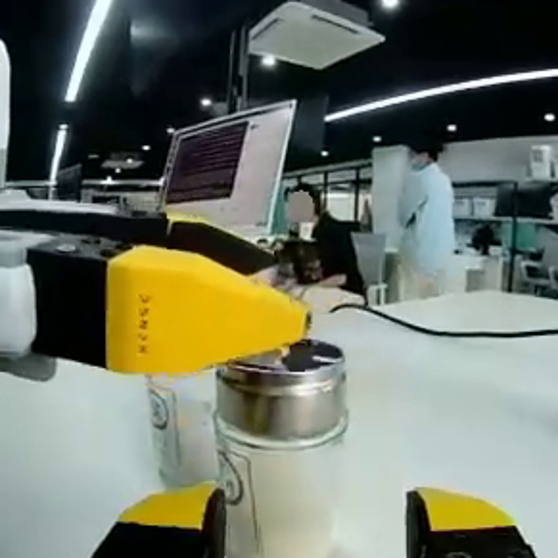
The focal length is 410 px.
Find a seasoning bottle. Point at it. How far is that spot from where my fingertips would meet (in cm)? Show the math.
Where the fingertips would meet: at (346, 476), depth ≈ 12.8 cm
Seasoning bottle: at (279, 420), depth ≈ 12.1 cm
Ahead = object depth − fingertip depth = 12.1 − 12.8 = -0.7 cm
Right of the fingertips ≈ -2.2 cm
Down from the fingertips ≈ -2.2 cm
Distance = √(ahead² + right² + down²) = √((-0.7)² + (-2.2)² + (-2.2)²) = 3.2 cm
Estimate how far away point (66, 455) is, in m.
0.206
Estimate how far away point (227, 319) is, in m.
0.091
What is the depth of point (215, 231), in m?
0.162
